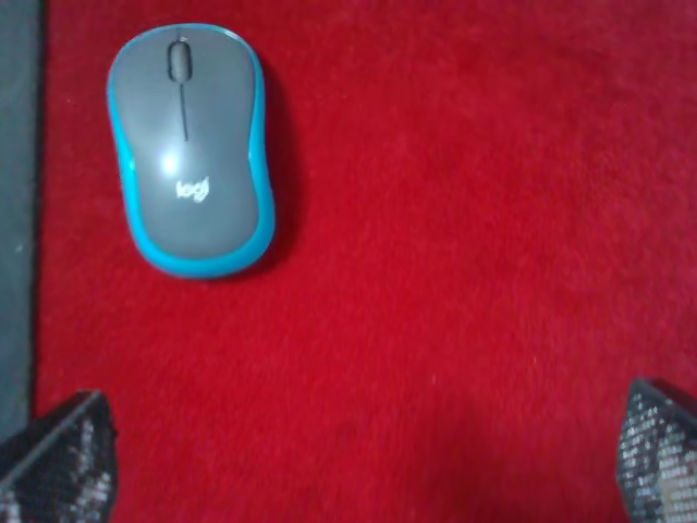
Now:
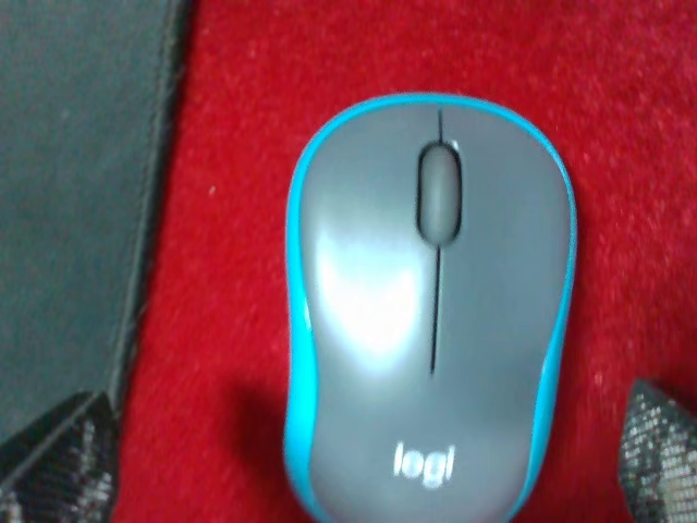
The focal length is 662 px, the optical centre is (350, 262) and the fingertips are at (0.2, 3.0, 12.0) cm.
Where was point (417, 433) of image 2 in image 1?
[186, 173]
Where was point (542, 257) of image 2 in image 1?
[237, 85]
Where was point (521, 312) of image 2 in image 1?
[229, 109]
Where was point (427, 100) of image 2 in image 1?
[172, 27]
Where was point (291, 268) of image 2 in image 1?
[114, 123]
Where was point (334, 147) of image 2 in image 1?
[127, 56]
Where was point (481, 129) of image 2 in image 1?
[200, 33]
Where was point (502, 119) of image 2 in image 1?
[211, 28]
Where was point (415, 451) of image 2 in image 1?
[188, 184]
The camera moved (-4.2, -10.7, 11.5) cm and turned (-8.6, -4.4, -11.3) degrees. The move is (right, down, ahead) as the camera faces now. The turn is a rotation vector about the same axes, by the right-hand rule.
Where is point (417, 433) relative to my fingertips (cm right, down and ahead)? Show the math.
Same point in image 1: (186, 173)
Lens distortion: small
Without the rotation = (186, 173) rotated by (8.6, 4.4, 11.3) degrees = (265, 45)
Disparity in y = 45 − 433 = -388 px
Pixels from centre = 45 − 262 = -217 px
Depth = (focal length × move down − pixels from centre × move ahead) ÷ disparity = (662 × (-10.7) − (-217) × 11.5) ÷ (-388) = (-7083.4 − (-2495.5)) ÷ (-388) = -4587.9 ÷ (-388) = 11.8 cm
Right of the camera = (x − centre x) × depth ÷ focal length = (417 − 350) × 11.8 ÷ 662 = 1.2 cm
Down from the camera = (y − centre y) × depth ÷ focal length = (433 − 262) × 11.8 ÷ 662 = 3.0 cm
From the fingertips = (right, down, depth) − fingertips = (1.2, 3.0, 11.8) − (0.2, 3.0, 12.0) = (1.0, 0.0, -0.2) cm
Between the fingers? yes
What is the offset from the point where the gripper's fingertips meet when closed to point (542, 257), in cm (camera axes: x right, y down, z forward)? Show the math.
Same point in image 1: (237, 85)
Lens distortion: small
Without the rotation = (237, 85) rotated by (8.6, 4.4, 11.3) degrees = (332, -39)
Disparity in y = -39 − 257 = -296 px
Pixels from centre = -39 − 262 = -301 px
Depth = (focal length × move down − pixels from centre × move ahead) ÷ disparity = (662 × (-10.7) − (-301) × 11.5) ÷ (-296) = (-7083.4 − (-3461.5)) ÷ (-296) = -3621.9 ÷ (-296) = 12.2 cm
Right of the camera = (x − centre x) × depth ÷ focal length = (542 − 350) × 12.2 ÷ 662 = 3.5 cm
Down from the camera = (y − centre y) × depth ÷ focal length = (257 − 262) × 12.2 ÷ 662 = -0.1 cm
From the fingertips = (right, down, depth) − fingertips = (3.5, -0.1, 12.2) − (0.2, 3.0, 12.0) = (3.3, -3.1, 0.2) cm
Between the fingers? no
